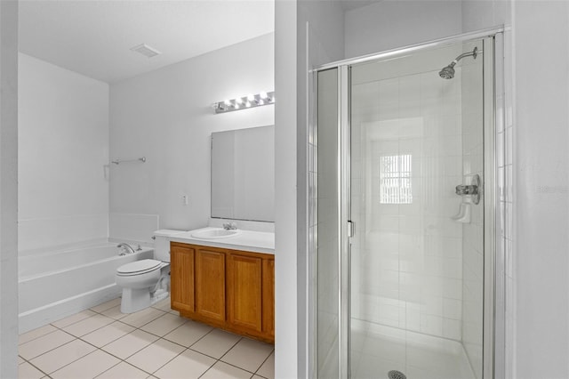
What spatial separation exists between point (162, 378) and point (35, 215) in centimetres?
271

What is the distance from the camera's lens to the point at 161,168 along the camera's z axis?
328 cm

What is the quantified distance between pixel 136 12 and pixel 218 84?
3.01 ft

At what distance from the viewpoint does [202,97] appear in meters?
2.96

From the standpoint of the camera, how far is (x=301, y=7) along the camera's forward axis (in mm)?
1360

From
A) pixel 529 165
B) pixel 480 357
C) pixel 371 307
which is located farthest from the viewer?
pixel 371 307

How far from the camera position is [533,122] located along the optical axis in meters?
0.83

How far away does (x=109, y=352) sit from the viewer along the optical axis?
1.94m

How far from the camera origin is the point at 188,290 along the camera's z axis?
2.28 metres

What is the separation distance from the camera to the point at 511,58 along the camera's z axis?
1013mm

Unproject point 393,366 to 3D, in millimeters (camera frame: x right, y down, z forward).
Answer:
(627, 1017, 1483)

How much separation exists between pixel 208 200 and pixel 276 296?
178cm

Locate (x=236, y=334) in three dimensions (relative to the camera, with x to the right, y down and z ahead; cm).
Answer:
(-41, 124, 220)

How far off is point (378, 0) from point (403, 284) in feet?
7.16

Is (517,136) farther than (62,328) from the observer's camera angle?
No

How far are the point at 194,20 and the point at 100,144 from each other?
242 cm

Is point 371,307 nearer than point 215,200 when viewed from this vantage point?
Yes

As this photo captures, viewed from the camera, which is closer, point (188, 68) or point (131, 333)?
point (131, 333)

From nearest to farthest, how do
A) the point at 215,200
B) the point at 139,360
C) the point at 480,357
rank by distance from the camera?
the point at 480,357, the point at 139,360, the point at 215,200

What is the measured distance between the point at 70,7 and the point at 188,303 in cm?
276

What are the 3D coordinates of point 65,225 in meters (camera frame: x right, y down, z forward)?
(-2.82, 0.46, 3.31)

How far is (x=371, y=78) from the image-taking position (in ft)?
4.63

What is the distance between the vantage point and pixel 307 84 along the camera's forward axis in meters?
1.42
